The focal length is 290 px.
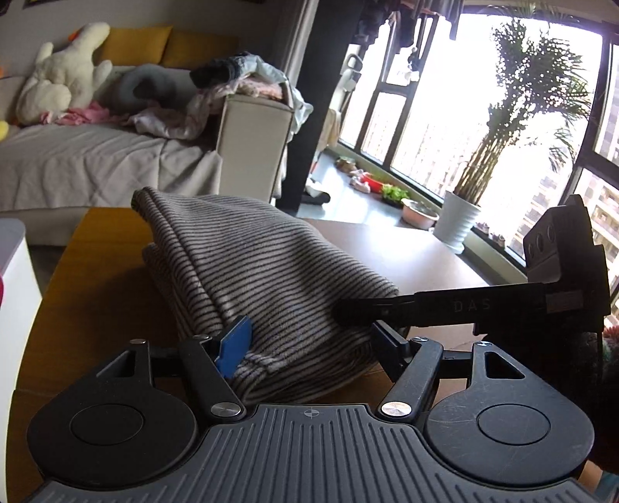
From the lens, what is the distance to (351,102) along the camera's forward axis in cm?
378.9

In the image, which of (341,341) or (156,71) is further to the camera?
(156,71)

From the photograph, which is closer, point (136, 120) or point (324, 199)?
point (136, 120)

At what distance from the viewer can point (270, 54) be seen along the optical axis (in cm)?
117.8

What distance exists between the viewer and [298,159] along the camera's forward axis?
5.075 ft

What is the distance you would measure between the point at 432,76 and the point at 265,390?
3208 millimetres

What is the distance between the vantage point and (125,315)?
0.188m

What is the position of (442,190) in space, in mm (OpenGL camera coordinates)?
(1251, 615, -2487)

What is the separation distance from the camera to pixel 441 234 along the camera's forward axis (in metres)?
1.986

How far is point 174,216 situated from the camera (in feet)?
0.582

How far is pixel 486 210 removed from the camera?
2.001m

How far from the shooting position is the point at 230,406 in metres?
0.064

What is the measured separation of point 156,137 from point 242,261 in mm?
956

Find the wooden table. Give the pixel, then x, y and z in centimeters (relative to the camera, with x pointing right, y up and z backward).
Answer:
(97, 279), at (-18.9, -2.1, -20.6)

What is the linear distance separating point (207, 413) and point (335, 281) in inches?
5.65

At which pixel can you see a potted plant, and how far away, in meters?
(460, 221), 1.855 meters

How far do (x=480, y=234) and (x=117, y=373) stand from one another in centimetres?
238.6

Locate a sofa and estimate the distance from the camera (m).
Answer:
[97,163], 0.707 m

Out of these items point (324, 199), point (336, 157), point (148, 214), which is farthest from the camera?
point (336, 157)

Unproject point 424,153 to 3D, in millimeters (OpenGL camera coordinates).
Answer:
(1166, 1041, -2657)

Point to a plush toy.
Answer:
(66, 93)
